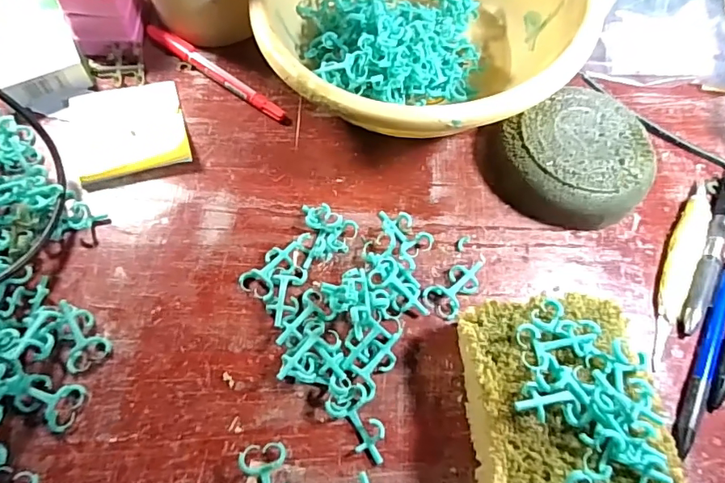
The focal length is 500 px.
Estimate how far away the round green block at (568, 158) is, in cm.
34.8
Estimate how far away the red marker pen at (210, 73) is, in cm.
39.2
